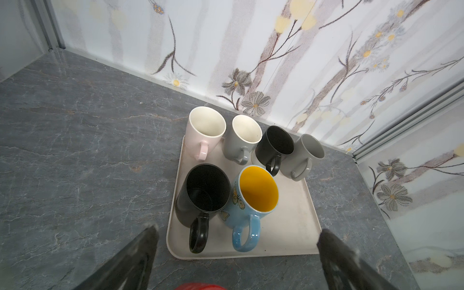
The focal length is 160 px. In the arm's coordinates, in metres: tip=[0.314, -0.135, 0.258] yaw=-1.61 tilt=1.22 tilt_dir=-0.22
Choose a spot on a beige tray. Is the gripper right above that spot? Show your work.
Beige tray: at (290, 227)
Where the gripper would land: (170, 270)
Error right in the picture ≈ 0.261 m
Error up in the picture ≈ 0.088 m
Picture right, in the arm's axes = (cos(yaw), sin(yaw)) = (cos(-1.61), sin(-1.61)) = (-0.039, -0.999)
Picture up, in the arm's axes = (-sin(yaw), cos(yaw)) = (0.999, -0.039)
Move = error right × picture right + error up × picture up = 0.261 × (-0.039, -0.999) + 0.088 × (0.999, -0.039) = (0.078, -0.264) m
Target = tip + move = (0.314, -0.135) + (0.078, -0.264) = (0.392, -0.399) m
Length of the move = √(0.078² + (-0.264)²) = 0.275 m
Lined up (within 0.02 m)? 0.275 ≥ 0.02, so no
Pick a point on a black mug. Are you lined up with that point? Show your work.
Black mug: at (205, 190)
Where the gripper would land: (170, 270)
Error right in the picture ≈ 0.037 m
Error up in the picture ≈ 0.129 m
Picture right, in the arm's axes = (cos(yaw), sin(yaw)) = (cos(-1.61), sin(-1.61)) = (-0.039, -0.999)
Picture up, in the arm's axes = (-sin(yaw), cos(yaw)) = (0.999, -0.039)
Move = error right × picture right + error up × picture up = 0.037 × (-0.039, -0.999) + 0.129 × (0.999, -0.039) = (0.127, -0.042) m
Target = tip + move = (0.314, -0.135) + (0.127, -0.042) = (0.441, -0.177) m
Length of the move = √(0.127² + (-0.042)²) = 0.134 m
Lined up (within 0.02 m)? 0.134 ≥ 0.02, so no
